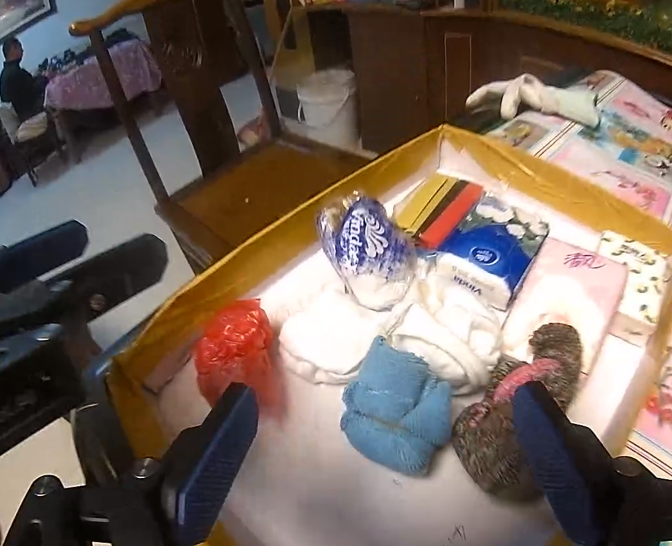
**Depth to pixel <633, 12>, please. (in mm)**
780 mm

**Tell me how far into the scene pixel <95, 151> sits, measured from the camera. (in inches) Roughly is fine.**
114 in

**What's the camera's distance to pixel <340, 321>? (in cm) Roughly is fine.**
23 cm

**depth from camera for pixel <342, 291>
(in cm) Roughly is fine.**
25 cm

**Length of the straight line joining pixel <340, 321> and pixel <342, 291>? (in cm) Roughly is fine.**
2 cm

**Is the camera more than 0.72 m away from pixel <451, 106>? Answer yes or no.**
yes

